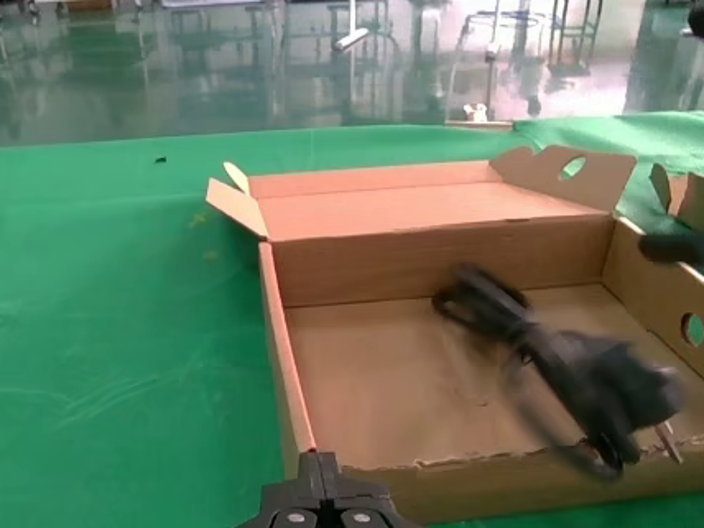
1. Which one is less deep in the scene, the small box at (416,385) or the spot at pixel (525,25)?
small box at (416,385)
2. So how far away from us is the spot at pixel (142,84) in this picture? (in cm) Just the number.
311.6
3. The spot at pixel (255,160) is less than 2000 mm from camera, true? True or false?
True.
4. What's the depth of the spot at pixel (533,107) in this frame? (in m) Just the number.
2.897
